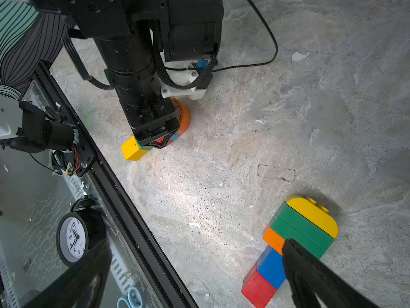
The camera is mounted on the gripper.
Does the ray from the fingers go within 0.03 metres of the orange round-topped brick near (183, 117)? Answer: Yep
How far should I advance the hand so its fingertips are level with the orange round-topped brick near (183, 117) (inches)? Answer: Only counting the approach direction, the orange round-topped brick near (183, 117) is forward of the fingertip plane by 10 inches.
